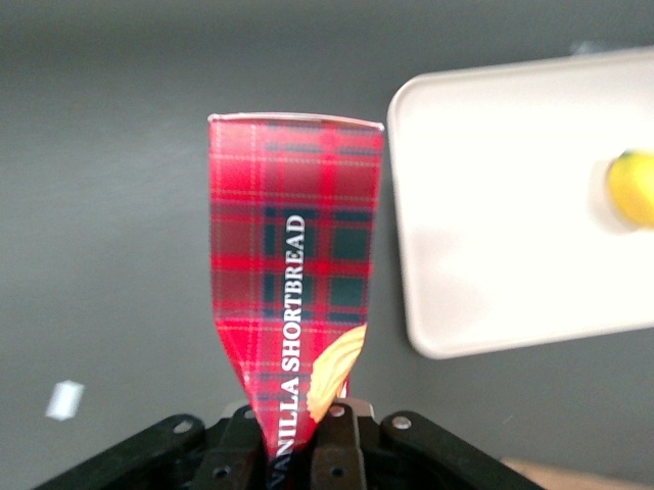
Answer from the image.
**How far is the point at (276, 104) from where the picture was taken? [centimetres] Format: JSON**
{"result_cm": 35.3}

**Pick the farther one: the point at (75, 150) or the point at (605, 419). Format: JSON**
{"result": "point at (605, 419)"}

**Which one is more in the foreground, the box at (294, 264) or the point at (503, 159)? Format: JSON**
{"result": "box at (294, 264)"}

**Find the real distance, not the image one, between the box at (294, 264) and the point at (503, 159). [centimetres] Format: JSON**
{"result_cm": 34.1}

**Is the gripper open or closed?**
Closed on a packet

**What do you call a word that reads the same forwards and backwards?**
A palindrome

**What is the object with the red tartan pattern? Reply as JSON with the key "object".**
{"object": "packet of vanilla shortbread"}

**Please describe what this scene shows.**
A robot gripper is at the bottom of the view, with a packet standing up from between its jaws over a dark grey surface. A pale, rounded-corner tray is to the right with something yellow on it. A small white piece of something lies on the surface to the left.

